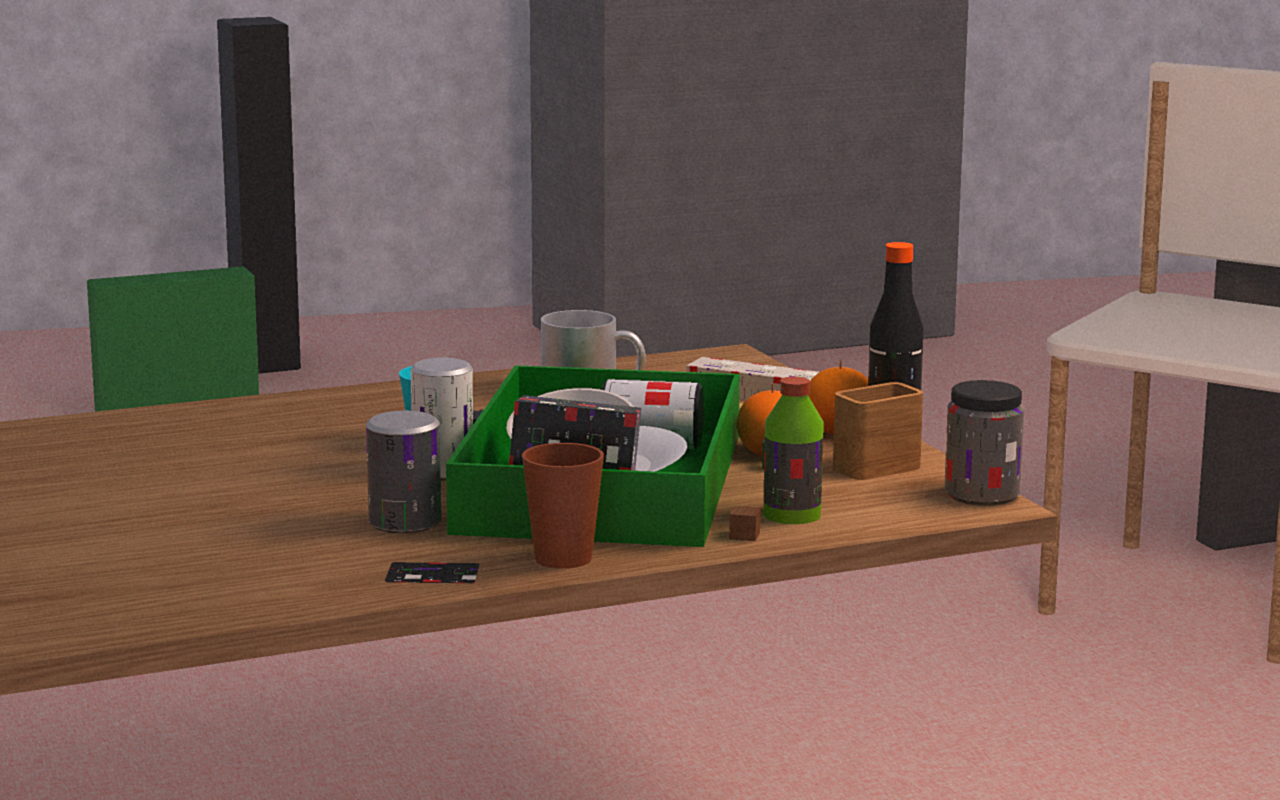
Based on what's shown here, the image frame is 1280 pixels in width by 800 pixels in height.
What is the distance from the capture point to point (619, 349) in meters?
5.244

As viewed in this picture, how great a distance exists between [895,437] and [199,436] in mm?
793

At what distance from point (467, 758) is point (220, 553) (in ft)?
3.443

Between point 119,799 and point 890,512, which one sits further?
point 119,799

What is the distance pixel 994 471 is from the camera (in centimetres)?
245.8

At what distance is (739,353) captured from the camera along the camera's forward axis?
10.062 ft

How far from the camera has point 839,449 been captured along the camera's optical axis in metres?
2.574

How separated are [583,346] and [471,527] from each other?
1.562 ft

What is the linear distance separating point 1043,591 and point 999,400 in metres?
1.450

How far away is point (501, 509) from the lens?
236.4 centimetres

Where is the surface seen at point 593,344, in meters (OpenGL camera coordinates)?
(-0.055, 0.066, -2.800)

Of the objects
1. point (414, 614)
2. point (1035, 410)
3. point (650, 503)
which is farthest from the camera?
point (1035, 410)

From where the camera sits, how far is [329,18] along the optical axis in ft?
18.237

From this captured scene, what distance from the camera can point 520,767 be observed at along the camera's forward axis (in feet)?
10.729

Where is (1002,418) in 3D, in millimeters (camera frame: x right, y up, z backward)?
(375, -19, -2444)

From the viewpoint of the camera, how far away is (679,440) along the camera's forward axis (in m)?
2.525

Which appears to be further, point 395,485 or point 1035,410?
point 1035,410
